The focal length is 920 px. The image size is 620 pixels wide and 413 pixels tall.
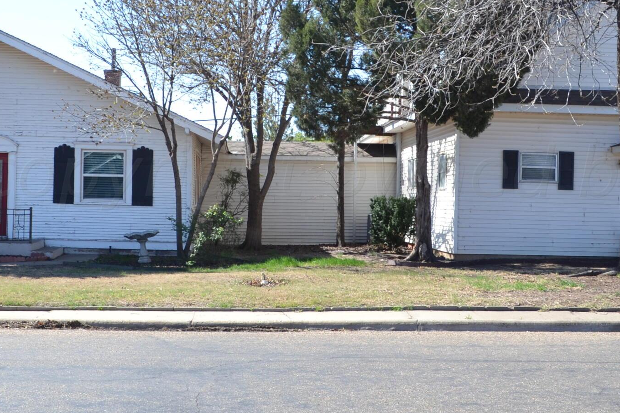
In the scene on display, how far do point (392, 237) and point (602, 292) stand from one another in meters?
9.13

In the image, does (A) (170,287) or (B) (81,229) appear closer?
(A) (170,287)

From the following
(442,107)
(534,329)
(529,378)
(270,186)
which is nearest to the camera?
(529,378)

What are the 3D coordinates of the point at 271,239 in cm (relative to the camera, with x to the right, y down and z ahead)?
(-111, 93, 2671)

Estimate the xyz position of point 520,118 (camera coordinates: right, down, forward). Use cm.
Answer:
(469, -197, 2075)

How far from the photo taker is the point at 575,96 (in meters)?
20.6

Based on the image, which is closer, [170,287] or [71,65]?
[170,287]

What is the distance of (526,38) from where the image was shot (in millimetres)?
16021

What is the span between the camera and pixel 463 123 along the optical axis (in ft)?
62.7

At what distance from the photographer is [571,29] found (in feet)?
58.6

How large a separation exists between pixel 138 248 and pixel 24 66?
506cm

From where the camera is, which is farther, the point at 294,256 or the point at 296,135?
the point at 296,135

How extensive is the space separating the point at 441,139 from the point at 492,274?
5.48m

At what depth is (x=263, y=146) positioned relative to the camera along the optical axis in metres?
28.9

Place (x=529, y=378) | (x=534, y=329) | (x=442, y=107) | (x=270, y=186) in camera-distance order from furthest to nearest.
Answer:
(x=270, y=186) → (x=442, y=107) → (x=534, y=329) → (x=529, y=378)

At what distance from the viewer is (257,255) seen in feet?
72.4

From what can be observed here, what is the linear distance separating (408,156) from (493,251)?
16.8ft

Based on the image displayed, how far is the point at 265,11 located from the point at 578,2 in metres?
8.47

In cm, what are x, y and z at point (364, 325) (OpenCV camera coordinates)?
(70, 154, 1203)

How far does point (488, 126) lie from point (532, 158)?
1.35 metres

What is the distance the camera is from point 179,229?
787 inches

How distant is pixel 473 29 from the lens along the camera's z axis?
1579cm

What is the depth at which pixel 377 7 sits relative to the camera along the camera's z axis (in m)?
18.0
